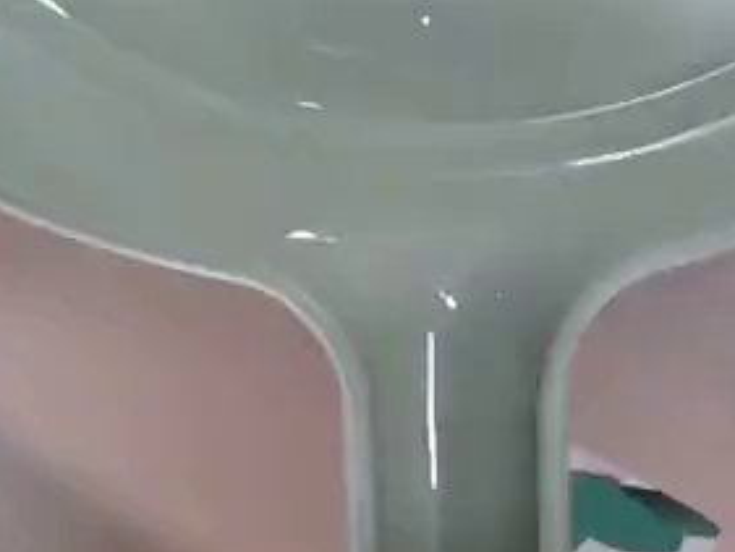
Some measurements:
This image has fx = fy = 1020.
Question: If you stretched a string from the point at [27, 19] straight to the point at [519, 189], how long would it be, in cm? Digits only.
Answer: 8.7

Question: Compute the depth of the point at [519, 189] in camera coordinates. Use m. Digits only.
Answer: 0.155

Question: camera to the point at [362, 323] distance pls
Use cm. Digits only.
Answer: 13.7

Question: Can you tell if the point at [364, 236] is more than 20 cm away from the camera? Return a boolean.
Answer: false

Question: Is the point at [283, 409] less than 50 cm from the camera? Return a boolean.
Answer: false

